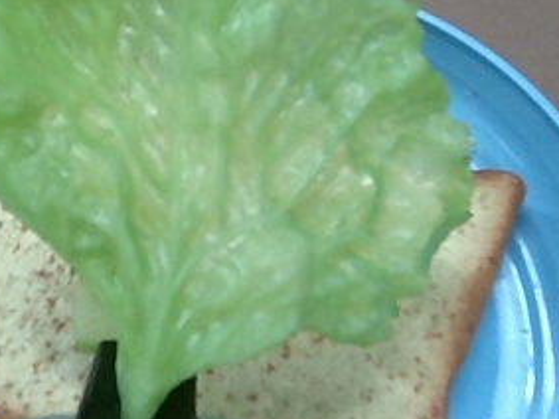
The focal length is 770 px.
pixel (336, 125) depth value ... 14.2 cm.
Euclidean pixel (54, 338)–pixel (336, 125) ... 8.6 cm.
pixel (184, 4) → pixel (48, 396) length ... 9.5 cm.
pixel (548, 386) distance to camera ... 19.5 cm.
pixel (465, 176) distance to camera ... 15.3 cm.
